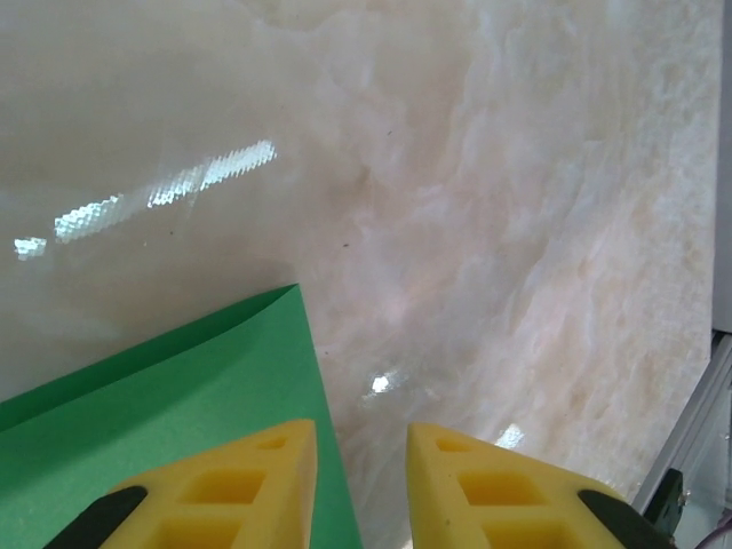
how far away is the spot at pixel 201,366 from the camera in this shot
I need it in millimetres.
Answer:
~119 millimetres
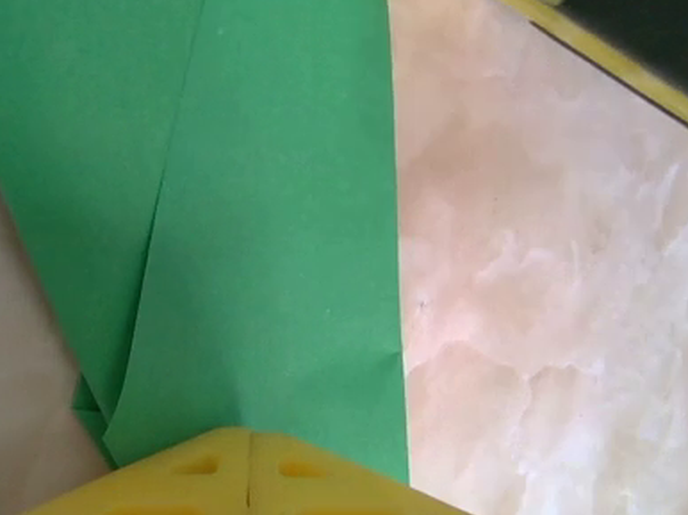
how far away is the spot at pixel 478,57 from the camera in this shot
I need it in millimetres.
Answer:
~121 millimetres
